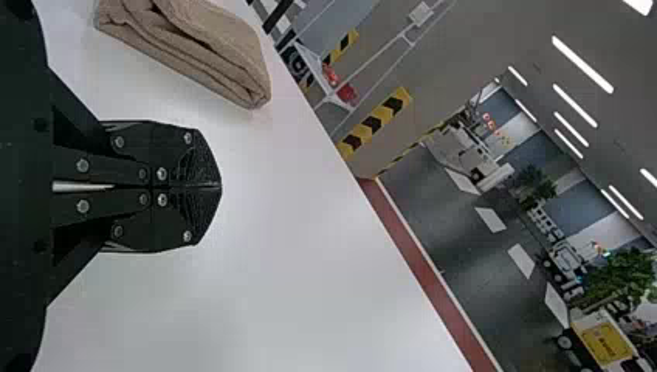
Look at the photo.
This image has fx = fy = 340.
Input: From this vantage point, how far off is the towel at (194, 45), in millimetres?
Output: Approximately 363mm.
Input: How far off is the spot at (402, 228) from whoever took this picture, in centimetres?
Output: Approximately 296.2cm.
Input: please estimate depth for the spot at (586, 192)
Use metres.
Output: Approximately 11.293m.
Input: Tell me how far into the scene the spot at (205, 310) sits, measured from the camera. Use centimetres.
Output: Approximately 23.8cm.
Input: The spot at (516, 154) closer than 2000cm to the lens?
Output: Yes.
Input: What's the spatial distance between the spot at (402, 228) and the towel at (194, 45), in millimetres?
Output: Approximately 2759mm.
